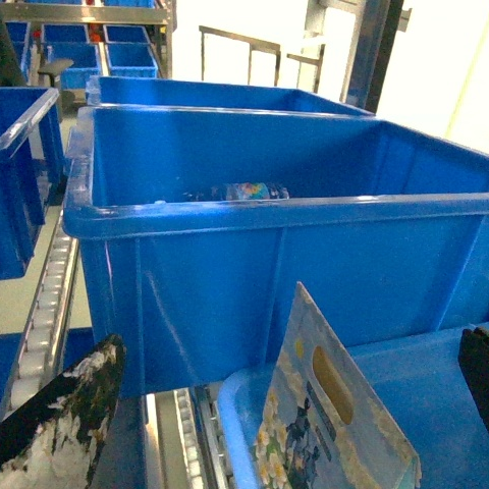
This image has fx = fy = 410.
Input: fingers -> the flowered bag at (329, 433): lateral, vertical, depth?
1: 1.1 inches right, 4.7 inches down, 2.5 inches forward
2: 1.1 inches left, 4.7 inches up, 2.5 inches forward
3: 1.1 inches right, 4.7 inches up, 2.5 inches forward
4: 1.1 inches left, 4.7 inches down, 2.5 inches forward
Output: 1
